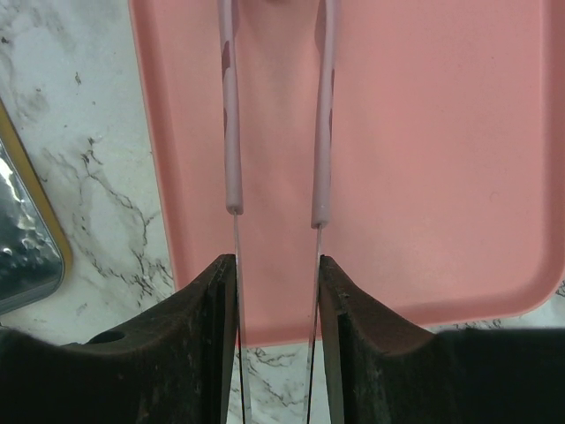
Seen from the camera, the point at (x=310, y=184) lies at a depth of 21.4cm.
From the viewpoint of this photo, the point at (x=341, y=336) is 7.7cm away.
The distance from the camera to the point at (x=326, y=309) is 10.5cm.
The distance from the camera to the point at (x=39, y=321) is 22.9cm.
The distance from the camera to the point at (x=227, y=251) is 22.0cm.
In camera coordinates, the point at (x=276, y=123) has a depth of 20.8cm.
